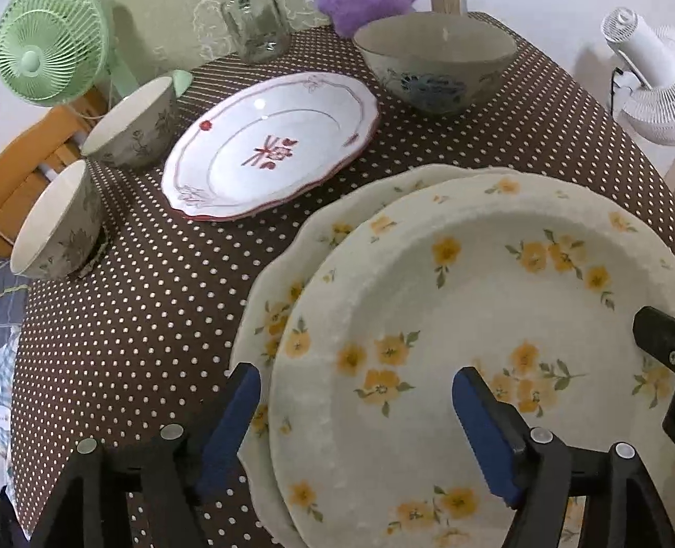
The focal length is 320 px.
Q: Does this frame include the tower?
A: No.
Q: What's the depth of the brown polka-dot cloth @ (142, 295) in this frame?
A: 0.210 m.
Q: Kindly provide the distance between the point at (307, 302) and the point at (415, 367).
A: 0.054 m.
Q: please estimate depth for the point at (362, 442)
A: 0.111 m.
